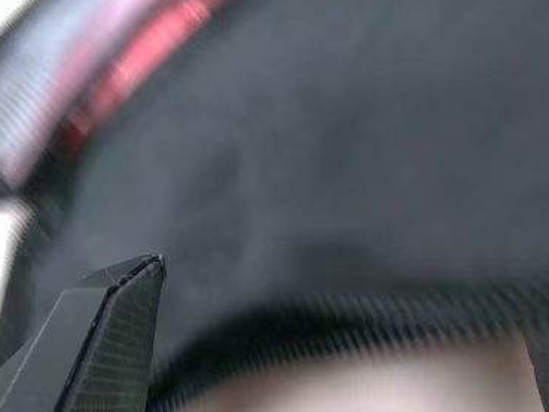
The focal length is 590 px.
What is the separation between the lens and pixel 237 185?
0.483 feet

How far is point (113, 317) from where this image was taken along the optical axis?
0.076 meters

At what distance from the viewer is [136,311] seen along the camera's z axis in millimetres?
88

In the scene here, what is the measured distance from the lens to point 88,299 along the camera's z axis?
3.06 inches

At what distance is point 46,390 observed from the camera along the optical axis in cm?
6.3

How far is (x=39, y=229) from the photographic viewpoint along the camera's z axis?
0.613 feet

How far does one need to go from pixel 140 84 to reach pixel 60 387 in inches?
5.73

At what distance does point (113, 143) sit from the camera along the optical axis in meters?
0.183

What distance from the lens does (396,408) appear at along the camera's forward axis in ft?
0.407

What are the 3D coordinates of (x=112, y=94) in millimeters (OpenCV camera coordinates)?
(-55, -38, 200)

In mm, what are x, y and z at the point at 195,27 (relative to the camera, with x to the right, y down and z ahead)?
(-26, -59, 196)

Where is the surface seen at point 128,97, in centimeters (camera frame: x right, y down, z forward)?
(-4.8, -3.6, 19.3)

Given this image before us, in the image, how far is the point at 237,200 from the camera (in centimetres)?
14.4
